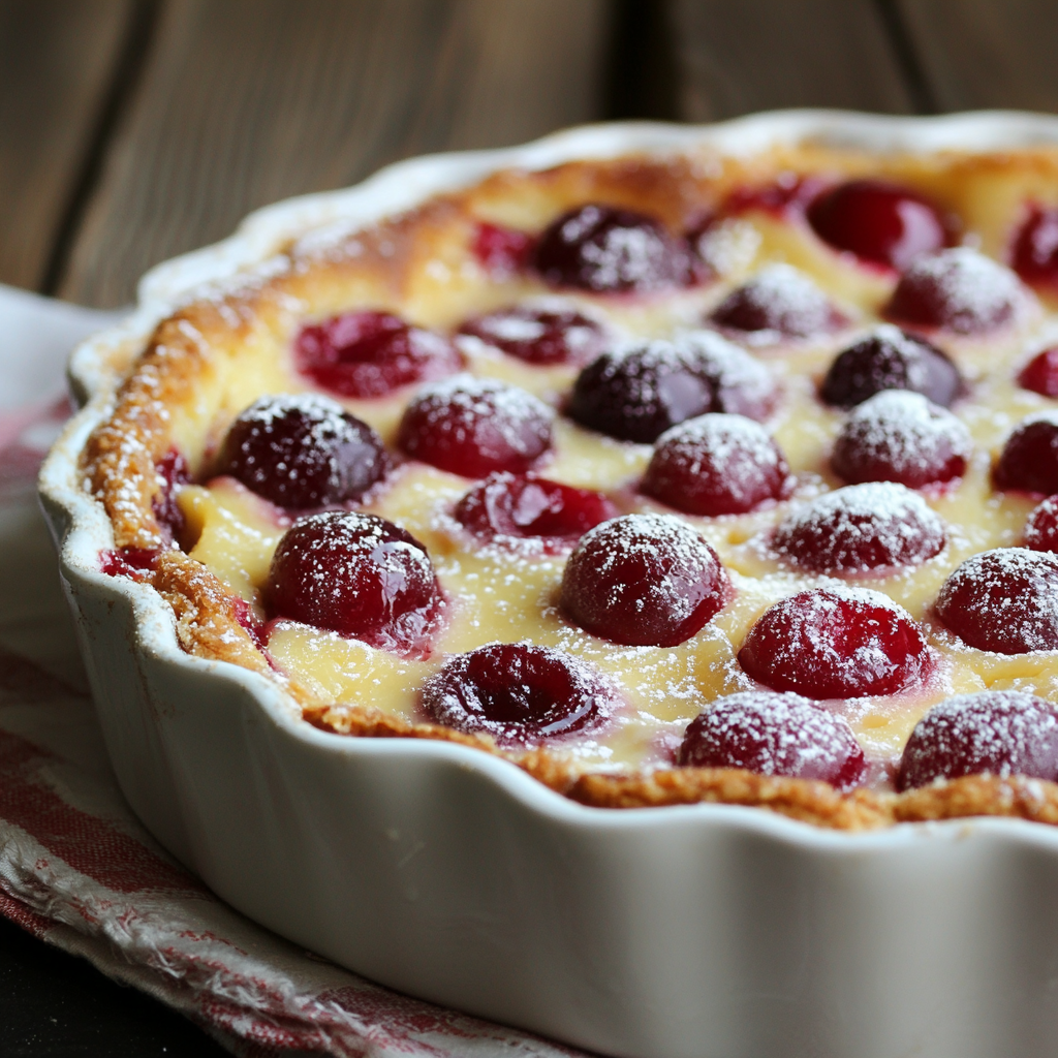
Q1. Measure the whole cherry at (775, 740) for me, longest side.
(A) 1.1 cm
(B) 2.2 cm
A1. B

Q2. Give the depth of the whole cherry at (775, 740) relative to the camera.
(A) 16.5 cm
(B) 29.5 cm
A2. B

